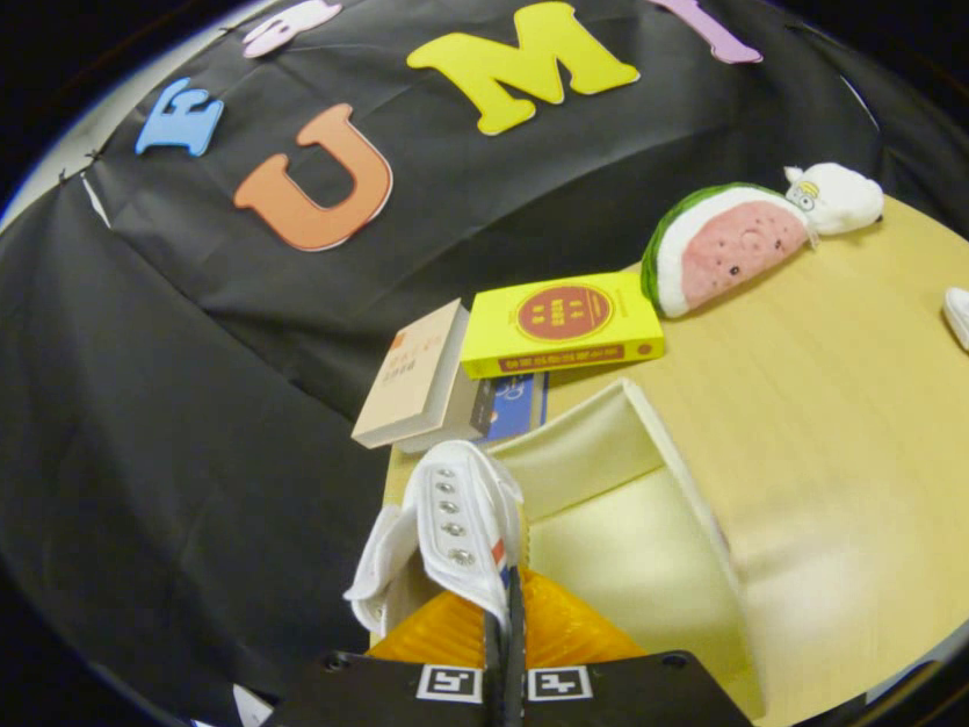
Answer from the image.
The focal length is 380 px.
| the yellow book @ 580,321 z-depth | 48 cm |
